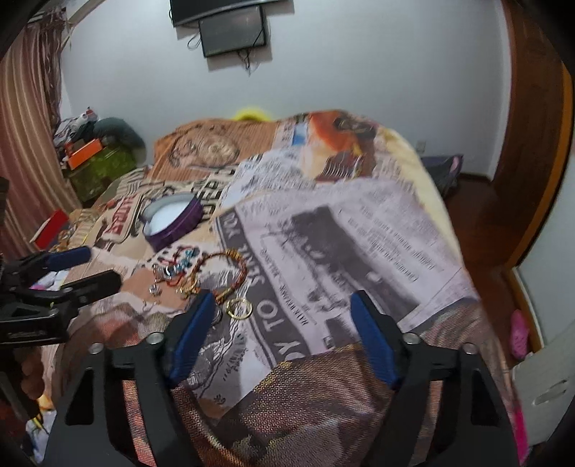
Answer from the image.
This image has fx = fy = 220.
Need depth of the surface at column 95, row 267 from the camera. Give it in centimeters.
Estimated at 26.0 centimeters.

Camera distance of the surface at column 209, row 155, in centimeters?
That's 59.8 centimeters.

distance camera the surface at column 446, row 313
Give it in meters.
0.147 meters or so.

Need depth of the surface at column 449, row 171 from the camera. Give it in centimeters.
It's 108.2 centimeters away.

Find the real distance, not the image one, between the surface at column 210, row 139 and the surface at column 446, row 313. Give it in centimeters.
Close to 70.7 centimeters.

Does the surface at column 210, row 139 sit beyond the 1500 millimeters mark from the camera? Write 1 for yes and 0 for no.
0

